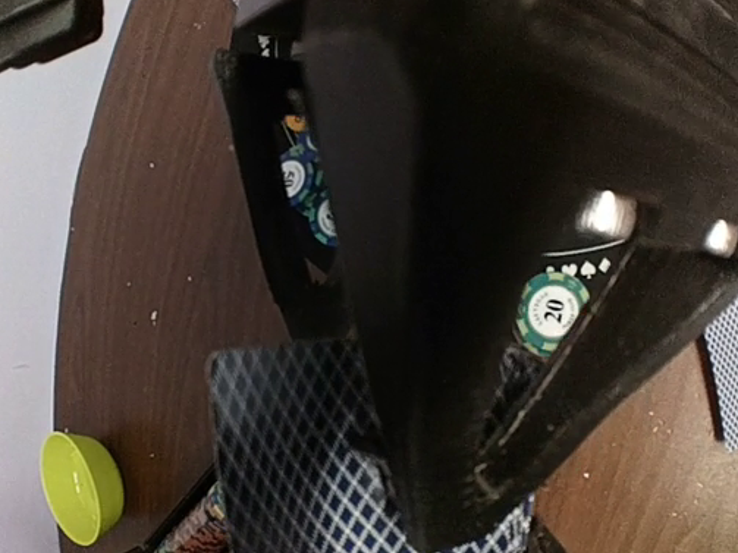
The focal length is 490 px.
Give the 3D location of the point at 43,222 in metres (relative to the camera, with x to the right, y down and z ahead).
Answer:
(-0.357, -0.062, 0.460)

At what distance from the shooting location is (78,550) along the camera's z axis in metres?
0.471

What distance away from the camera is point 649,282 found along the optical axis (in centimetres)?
6.0

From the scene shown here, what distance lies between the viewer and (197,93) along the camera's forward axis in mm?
404

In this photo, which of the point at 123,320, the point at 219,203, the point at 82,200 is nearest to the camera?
the point at 219,203

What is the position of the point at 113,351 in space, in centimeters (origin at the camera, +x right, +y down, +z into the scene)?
(-24.7, 7.0, 42.9)

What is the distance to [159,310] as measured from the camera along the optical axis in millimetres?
402

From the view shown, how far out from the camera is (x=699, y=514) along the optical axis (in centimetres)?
21.8

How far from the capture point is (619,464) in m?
0.243

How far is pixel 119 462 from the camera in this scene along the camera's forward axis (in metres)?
0.423

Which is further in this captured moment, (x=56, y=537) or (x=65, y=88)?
(x=56, y=537)

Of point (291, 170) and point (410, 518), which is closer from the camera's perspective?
point (410, 518)

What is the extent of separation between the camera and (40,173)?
0.446m

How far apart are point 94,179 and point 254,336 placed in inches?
10.91

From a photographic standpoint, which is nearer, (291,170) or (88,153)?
(291,170)

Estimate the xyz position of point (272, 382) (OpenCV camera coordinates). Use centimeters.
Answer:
(-1.5, 1.6, 7.5)

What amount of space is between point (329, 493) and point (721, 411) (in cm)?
24.2

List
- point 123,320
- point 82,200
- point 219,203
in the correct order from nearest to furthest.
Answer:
point 219,203
point 123,320
point 82,200

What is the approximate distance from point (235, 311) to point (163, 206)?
0.421 ft

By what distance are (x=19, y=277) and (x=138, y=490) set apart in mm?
259

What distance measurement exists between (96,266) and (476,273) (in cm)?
50.5

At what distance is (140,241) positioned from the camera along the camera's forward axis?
0.421 m
